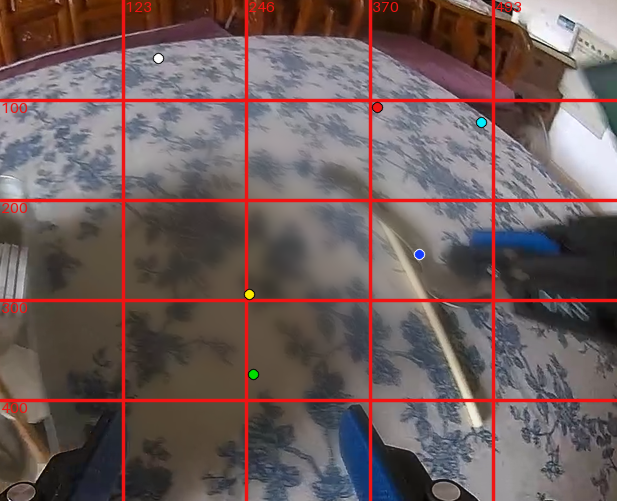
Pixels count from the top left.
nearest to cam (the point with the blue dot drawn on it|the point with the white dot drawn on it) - The point with the blue dot drawn on it
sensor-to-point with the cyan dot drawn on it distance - 50.0 cm
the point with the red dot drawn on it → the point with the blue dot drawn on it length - 24.9 cm
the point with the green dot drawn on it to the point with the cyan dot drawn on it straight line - 48.2 cm
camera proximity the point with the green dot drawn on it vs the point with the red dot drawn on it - The point with the green dot drawn on it
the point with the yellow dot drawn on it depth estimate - 21.6 cm
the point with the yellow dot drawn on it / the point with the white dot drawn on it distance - 43.7 cm
